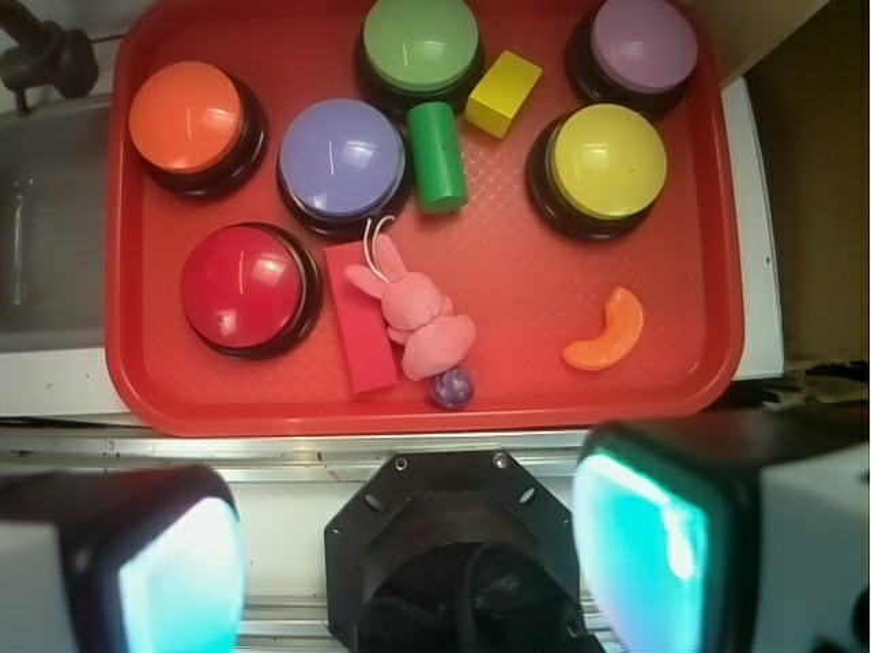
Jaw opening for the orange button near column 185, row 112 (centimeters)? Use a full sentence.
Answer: The orange button near column 185, row 112 has a width of 7 cm.
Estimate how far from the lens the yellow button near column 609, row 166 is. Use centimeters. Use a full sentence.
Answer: Seen from the camera, the yellow button near column 609, row 166 lies at a depth of 26 cm.
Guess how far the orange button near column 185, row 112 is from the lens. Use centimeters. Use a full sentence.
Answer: The orange button near column 185, row 112 is at a depth of 25 cm.
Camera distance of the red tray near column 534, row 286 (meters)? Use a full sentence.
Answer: The red tray near column 534, row 286 has a depth from the camera of 0.29 m.
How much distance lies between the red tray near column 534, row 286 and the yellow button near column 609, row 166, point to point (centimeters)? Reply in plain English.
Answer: Straight-line distance, the red tray near column 534, row 286 to the yellow button near column 609, row 166: 8 cm.
